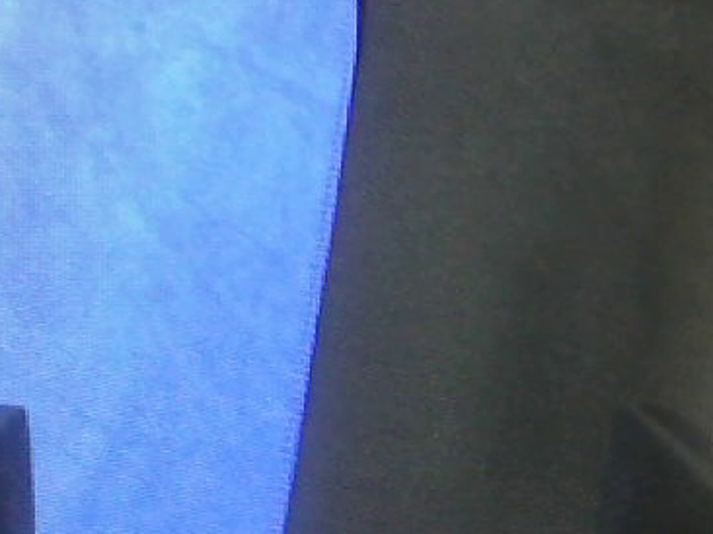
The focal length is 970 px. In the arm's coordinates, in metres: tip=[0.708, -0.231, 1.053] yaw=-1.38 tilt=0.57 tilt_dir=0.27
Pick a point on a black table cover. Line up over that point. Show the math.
Black table cover: at (530, 178)
Spot straight below the gripper: (335, 434)
Offset right in the picture: about 0.086 m
Offset up in the picture: about 0.109 m
Picture right, in the arm's axes = (cos(yaw), sin(yaw)) = (cos(-1.38), sin(-1.38)) = (0.190, -0.982)
Picture up, in the arm's axes = (-sin(yaw), cos(yaw)) = (0.982, 0.190)
Move = offset right * picture right + offset up * picture up = 0.086 * (0.190, -0.982) + 0.109 * (0.982, 0.190) = (0.123, -0.064) m
Target = tip + move = (0.708, -0.231) + (0.123, -0.064) = (0.831, -0.295) m
Distance to move = sqrt(0.123^2 + (-0.064)^2) = 0.139 m
Lined up to begin with (within 0.02 m)? 0.139 >= 0.02, so no
